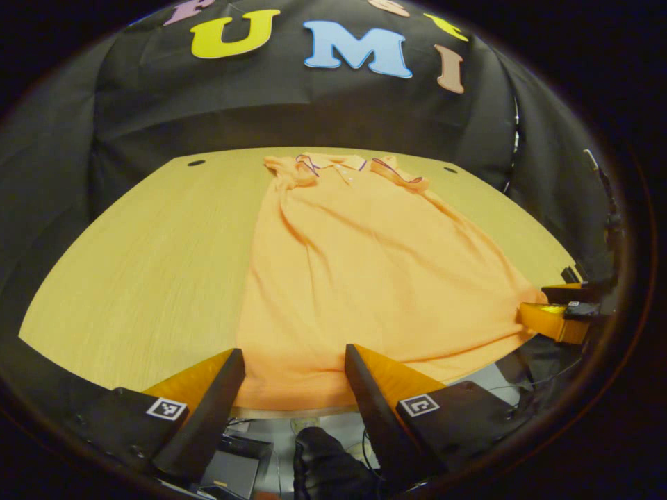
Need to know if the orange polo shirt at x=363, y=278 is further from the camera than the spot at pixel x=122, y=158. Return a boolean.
False

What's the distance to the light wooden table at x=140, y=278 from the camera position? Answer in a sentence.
Along the camera's viewing axis, the light wooden table at x=140, y=278 is 18.0cm out.

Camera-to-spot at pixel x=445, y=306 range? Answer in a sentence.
The distance from the camera to the spot at pixel x=445, y=306 comes out to 20.5cm.

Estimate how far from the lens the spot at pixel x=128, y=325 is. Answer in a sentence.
Along the camera's viewing axis, the spot at pixel x=128, y=325 is 13.0cm out.

